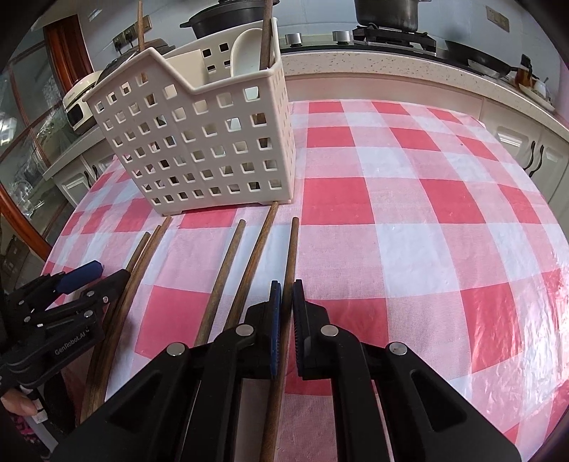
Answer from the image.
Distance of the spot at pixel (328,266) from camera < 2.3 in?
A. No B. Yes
A.
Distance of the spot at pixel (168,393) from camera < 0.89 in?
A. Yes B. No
B.
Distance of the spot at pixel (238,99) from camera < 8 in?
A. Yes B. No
A.
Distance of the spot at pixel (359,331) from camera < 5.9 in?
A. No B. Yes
B.
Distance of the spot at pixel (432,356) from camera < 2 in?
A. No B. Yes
A.
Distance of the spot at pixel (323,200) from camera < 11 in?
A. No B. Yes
B.
